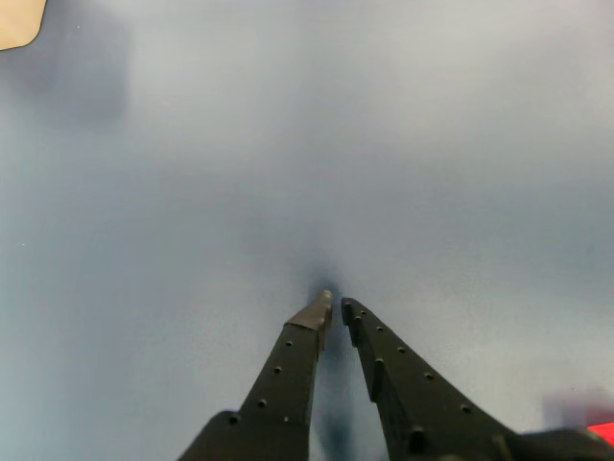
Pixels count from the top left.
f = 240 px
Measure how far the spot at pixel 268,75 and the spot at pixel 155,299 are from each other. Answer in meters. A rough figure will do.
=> 0.14 meters
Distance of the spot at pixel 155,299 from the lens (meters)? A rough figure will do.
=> 0.13 meters
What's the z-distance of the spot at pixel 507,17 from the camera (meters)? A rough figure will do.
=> 0.14 meters
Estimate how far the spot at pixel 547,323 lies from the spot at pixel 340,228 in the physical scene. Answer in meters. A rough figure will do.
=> 0.12 meters
